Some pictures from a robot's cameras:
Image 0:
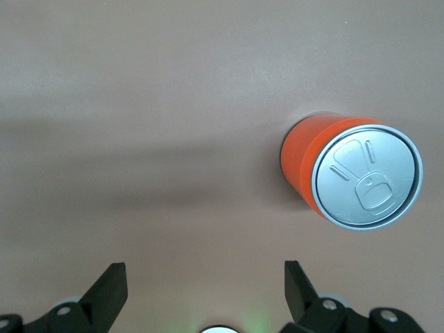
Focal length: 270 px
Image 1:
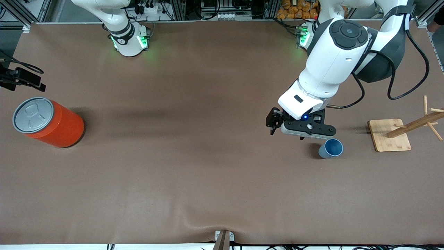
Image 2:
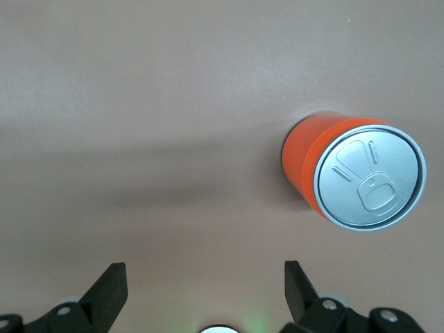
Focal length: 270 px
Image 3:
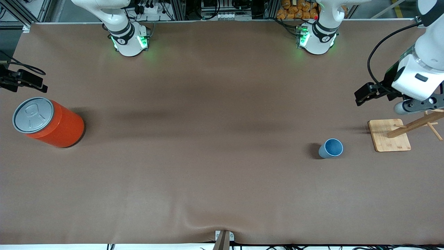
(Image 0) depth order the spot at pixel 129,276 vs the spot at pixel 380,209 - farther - The spot at pixel 129,276
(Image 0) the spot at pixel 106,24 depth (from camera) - 54.8 cm
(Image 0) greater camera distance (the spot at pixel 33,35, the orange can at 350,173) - The spot at pixel 33,35
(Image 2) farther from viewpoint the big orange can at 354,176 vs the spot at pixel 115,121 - The spot at pixel 115,121
